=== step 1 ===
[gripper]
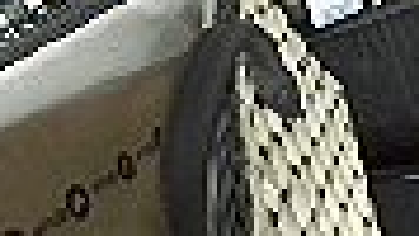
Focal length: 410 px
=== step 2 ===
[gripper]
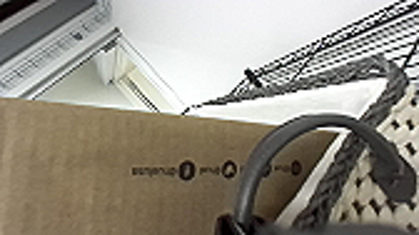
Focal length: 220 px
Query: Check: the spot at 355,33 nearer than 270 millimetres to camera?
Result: No
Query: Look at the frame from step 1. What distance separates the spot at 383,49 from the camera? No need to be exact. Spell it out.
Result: Seven hundred sixty-four millimetres
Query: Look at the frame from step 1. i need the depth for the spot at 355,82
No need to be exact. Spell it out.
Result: Seven hundred eighty-one millimetres
